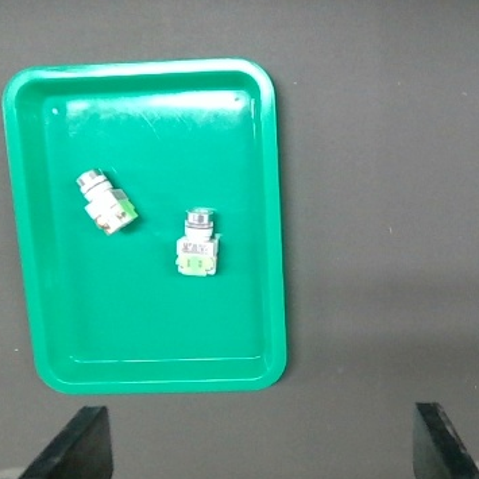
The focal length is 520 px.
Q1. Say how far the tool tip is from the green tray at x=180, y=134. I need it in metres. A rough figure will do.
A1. 0.42 m

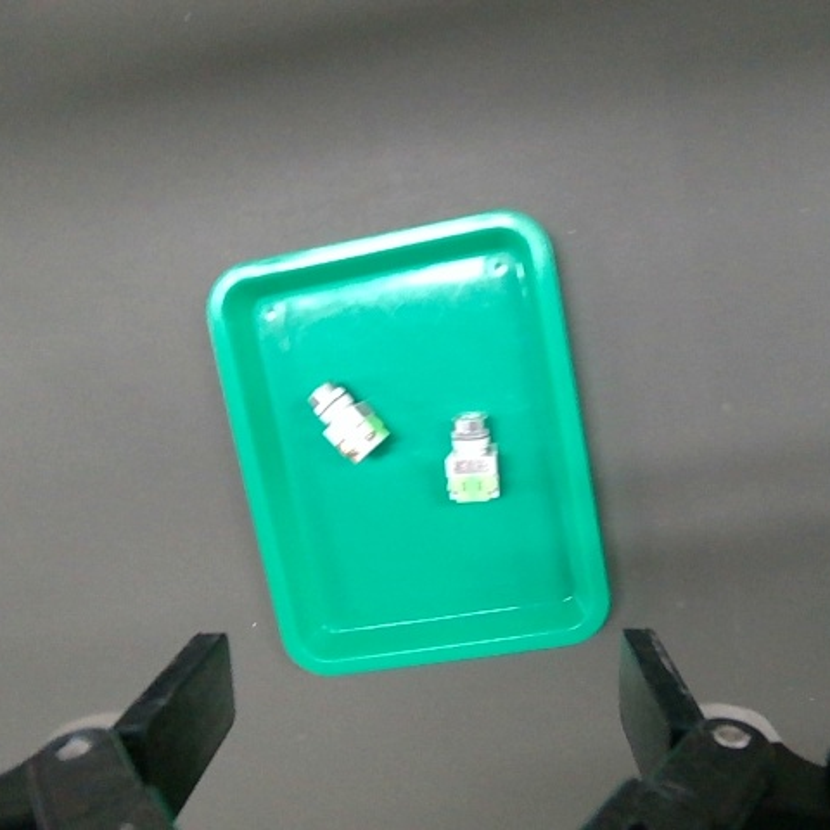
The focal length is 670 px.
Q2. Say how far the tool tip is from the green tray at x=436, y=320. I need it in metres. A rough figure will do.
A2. 0.38 m

